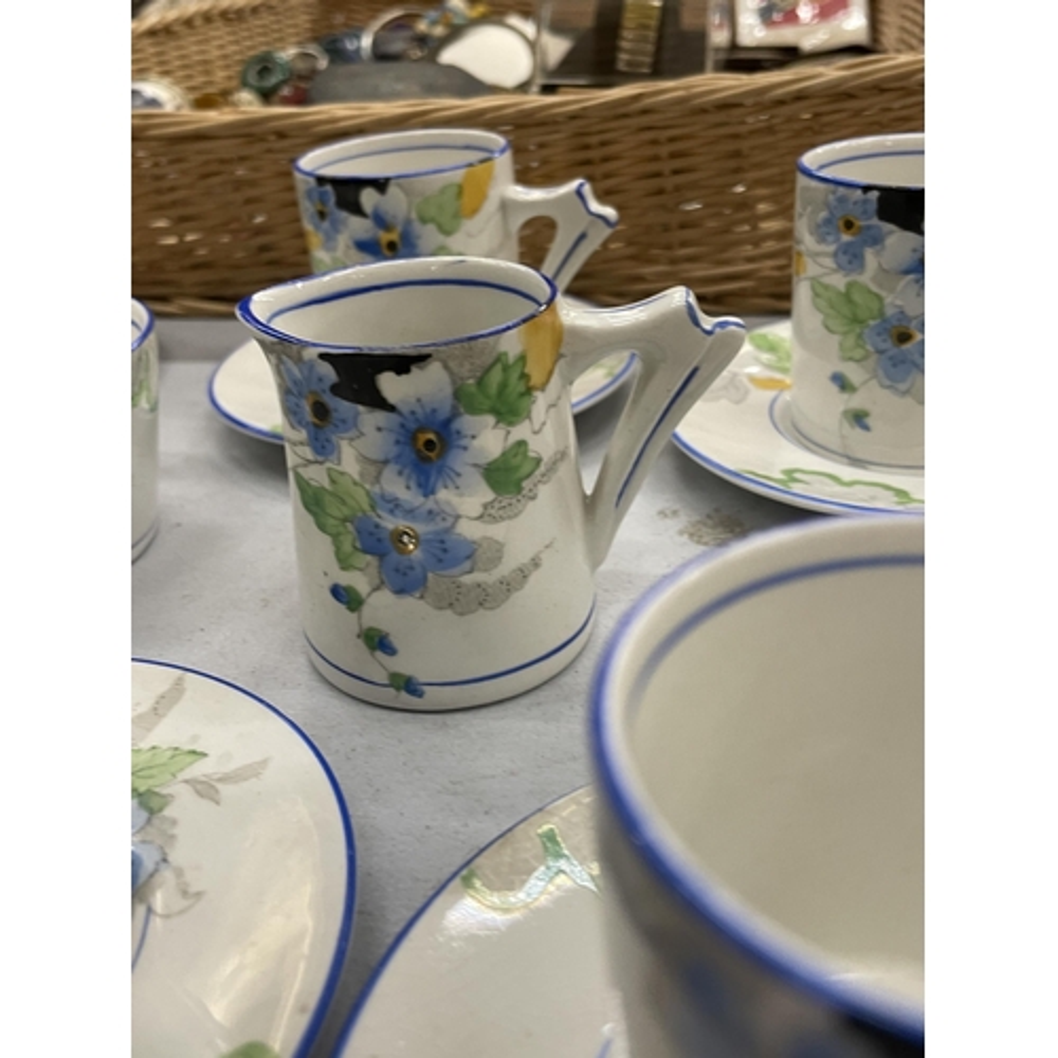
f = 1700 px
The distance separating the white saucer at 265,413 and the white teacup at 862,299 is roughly 13.5 cm.
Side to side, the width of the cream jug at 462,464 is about 7.8 cm.
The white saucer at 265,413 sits 38.3 cm from the camera.
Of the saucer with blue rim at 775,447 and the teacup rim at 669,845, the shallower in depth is the teacup rim.
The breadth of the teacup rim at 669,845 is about 4.7 cm.
